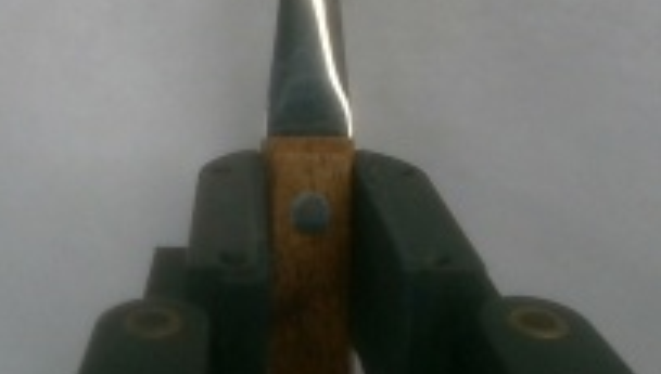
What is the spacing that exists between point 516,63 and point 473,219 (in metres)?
0.030

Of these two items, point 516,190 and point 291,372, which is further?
point 516,190

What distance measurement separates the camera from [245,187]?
0.282 feet

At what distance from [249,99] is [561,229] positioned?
0.203 ft

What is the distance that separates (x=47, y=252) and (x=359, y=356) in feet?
0.226

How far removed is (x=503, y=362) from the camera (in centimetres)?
6.5

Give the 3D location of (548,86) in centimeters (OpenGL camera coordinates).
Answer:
(4.0, 1.9, -13.6)

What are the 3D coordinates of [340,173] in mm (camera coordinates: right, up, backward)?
(1, 2, -86)

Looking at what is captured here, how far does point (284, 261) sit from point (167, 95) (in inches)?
2.18

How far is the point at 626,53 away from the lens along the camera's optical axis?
13.8 centimetres

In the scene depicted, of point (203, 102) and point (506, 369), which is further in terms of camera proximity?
point (203, 102)

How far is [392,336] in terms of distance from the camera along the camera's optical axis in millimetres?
74

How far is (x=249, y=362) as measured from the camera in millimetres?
70

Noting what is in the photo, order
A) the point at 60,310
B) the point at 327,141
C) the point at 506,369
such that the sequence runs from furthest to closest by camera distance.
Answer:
the point at 60,310
the point at 327,141
the point at 506,369

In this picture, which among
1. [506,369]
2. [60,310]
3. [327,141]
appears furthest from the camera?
[60,310]

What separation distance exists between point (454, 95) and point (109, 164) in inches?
2.56

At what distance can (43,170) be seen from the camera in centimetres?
12.5

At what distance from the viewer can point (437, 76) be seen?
134 mm

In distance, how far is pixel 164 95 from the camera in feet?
0.420

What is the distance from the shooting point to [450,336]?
0.073 meters

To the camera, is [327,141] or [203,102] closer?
[327,141]

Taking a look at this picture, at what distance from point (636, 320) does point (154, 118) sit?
0.095m

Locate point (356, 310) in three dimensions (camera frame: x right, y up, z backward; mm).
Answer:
(3, -15, -86)
